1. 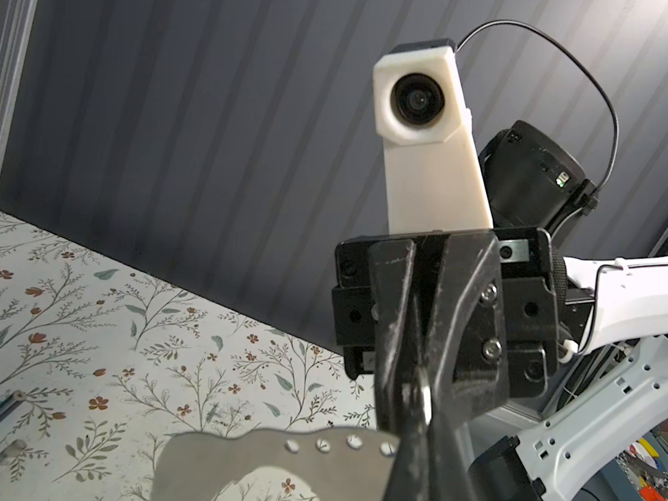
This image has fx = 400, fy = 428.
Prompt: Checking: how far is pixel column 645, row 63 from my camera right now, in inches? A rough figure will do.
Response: Approximately 20 inches

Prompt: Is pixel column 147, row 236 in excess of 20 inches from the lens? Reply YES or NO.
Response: YES

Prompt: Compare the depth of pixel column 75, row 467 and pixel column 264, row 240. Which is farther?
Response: Pixel column 264, row 240

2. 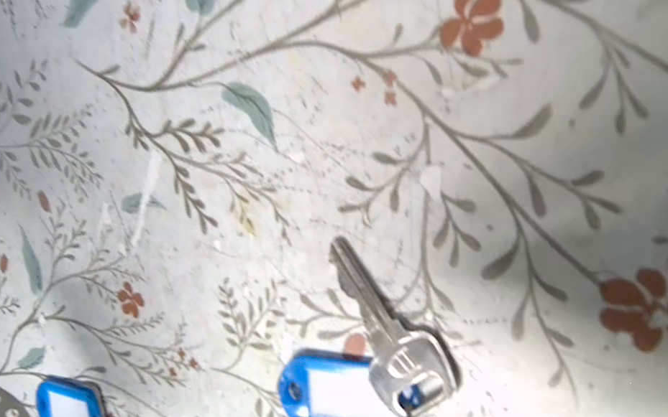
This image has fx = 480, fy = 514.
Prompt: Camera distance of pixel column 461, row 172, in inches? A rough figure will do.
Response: Approximately 5 inches

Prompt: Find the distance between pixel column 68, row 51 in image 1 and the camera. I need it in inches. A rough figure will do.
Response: Approximately 25 inches

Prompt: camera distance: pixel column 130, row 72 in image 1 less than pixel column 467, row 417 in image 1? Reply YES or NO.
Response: NO

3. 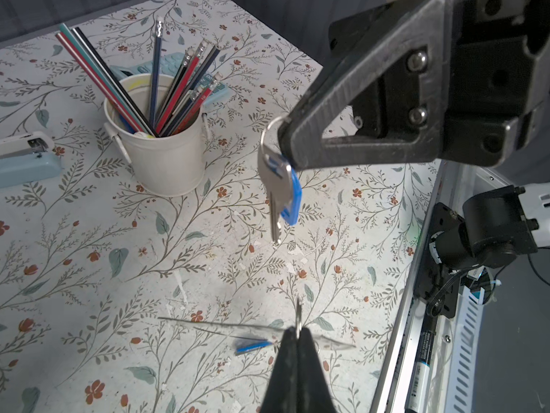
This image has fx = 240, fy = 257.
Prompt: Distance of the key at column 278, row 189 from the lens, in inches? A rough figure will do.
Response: Approximately 4 inches

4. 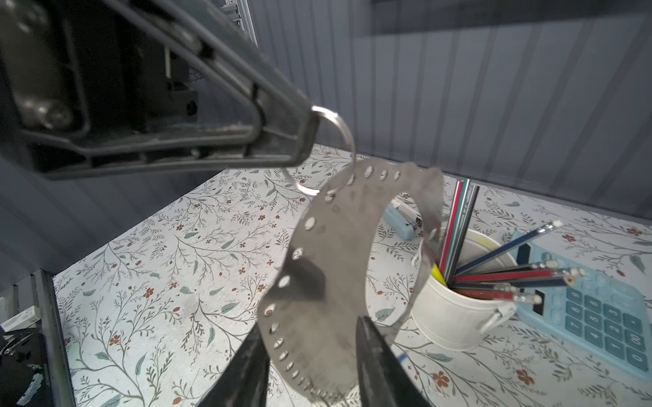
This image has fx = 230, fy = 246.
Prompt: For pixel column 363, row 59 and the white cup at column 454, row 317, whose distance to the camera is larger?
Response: Pixel column 363, row 59

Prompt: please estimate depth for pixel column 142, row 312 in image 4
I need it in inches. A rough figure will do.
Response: Approximately 16 inches

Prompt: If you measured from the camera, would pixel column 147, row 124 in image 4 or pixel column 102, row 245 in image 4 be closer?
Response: Pixel column 147, row 124 in image 4

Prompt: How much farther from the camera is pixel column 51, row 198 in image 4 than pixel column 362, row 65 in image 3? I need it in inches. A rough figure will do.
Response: 17 inches

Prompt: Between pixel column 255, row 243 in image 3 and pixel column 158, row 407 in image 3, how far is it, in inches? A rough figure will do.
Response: Approximately 8 inches

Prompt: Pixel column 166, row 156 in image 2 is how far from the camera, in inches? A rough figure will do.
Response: Approximately 7 inches

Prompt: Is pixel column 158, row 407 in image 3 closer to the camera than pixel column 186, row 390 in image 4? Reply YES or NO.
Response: YES

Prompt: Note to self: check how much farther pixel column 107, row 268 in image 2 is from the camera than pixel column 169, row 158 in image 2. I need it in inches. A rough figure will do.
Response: Approximately 1 inch

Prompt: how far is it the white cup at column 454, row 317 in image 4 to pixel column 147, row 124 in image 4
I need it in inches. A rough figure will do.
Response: Approximately 12 inches

